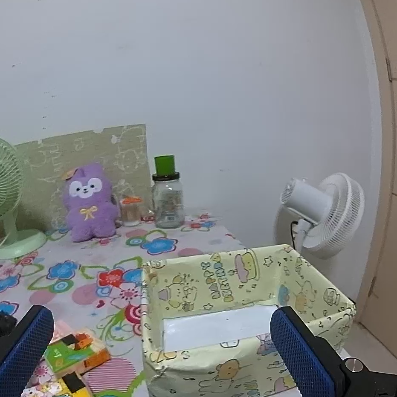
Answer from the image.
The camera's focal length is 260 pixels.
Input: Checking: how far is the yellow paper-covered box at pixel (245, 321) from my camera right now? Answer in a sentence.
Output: Measured from the camera, the yellow paper-covered box at pixel (245, 321) is 31.8 cm away.
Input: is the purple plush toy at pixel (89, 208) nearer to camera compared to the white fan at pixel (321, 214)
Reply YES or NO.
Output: YES
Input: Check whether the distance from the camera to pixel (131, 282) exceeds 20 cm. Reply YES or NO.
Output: YES
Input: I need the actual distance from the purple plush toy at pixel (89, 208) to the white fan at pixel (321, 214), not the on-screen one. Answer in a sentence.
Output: The purple plush toy at pixel (89, 208) and the white fan at pixel (321, 214) sit about 68.5 cm from each other.
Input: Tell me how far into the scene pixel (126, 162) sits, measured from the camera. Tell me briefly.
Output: Pixel (126, 162) has a depth from the camera of 76.3 cm.
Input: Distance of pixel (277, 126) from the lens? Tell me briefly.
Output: The distance from the camera to pixel (277, 126) is 87.6 cm.
